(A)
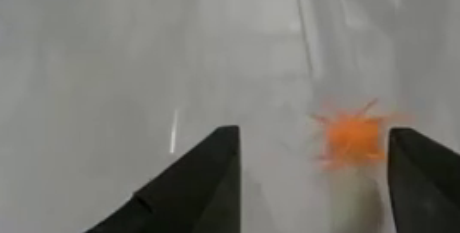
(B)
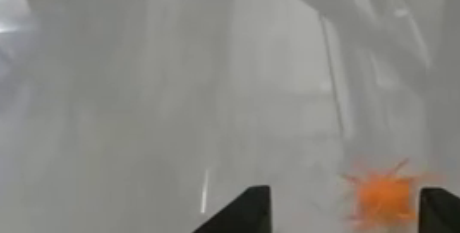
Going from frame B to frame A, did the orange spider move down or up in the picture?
up
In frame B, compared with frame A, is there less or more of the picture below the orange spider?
less
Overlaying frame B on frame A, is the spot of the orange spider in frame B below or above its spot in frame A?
below
